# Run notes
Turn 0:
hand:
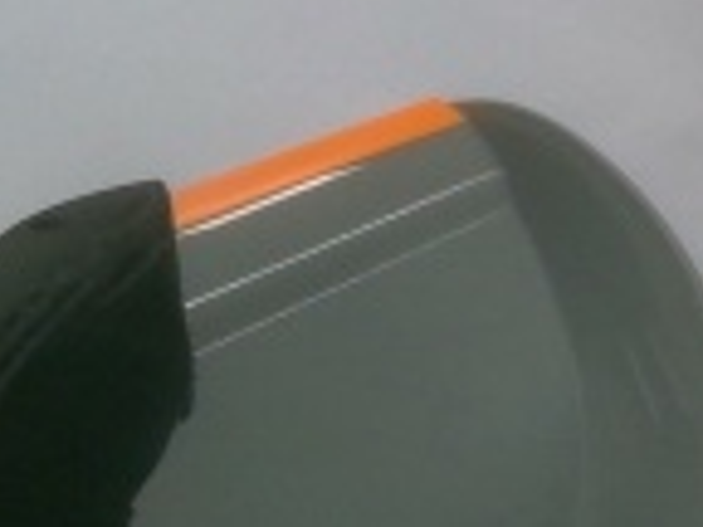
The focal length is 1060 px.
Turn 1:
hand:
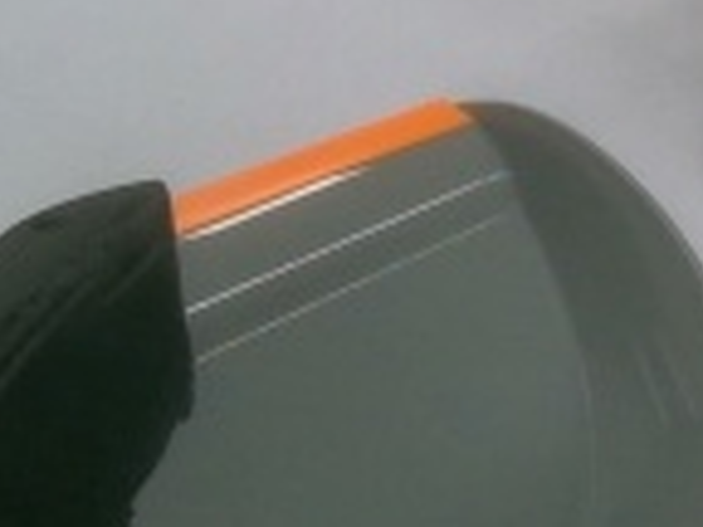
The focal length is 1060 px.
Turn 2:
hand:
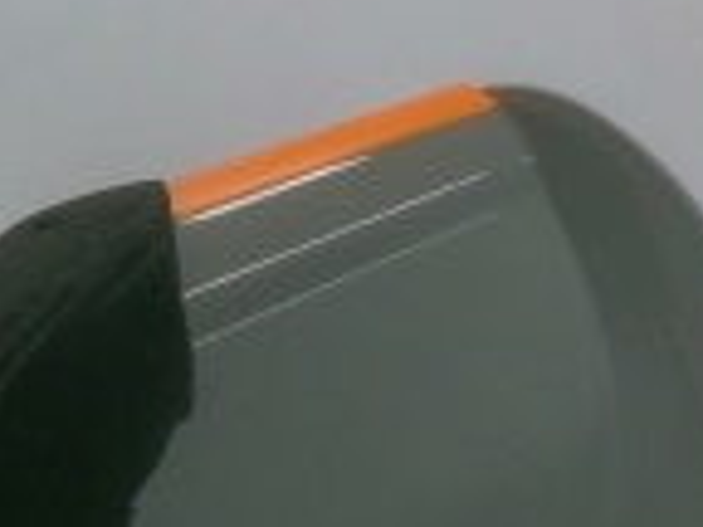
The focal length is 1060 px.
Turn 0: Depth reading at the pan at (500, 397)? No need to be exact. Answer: roughly 20 centimetres
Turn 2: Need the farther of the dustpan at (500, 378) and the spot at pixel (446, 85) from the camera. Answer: the spot at pixel (446, 85)
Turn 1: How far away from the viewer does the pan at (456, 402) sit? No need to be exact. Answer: roughly 20 centimetres
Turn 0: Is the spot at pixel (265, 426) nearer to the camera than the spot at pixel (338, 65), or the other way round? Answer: the spot at pixel (265, 426)
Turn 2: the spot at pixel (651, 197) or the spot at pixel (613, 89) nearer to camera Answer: the spot at pixel (651, 197)
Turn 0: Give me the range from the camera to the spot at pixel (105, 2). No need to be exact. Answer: roughly 29 centimetres
